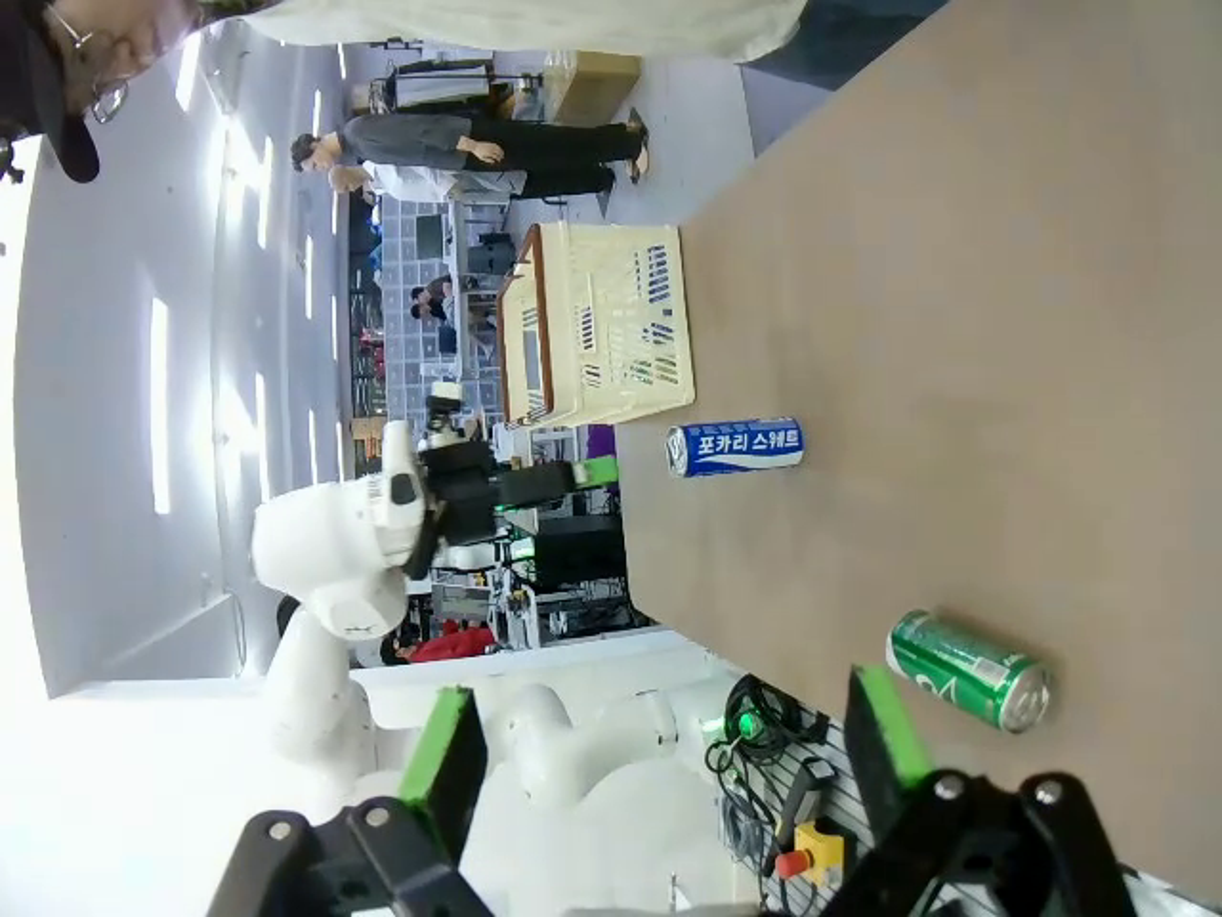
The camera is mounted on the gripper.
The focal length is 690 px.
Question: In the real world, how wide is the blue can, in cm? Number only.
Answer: 5.0

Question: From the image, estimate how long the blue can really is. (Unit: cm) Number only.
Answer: 14.0

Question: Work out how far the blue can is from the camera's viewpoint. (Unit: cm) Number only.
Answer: 65.7

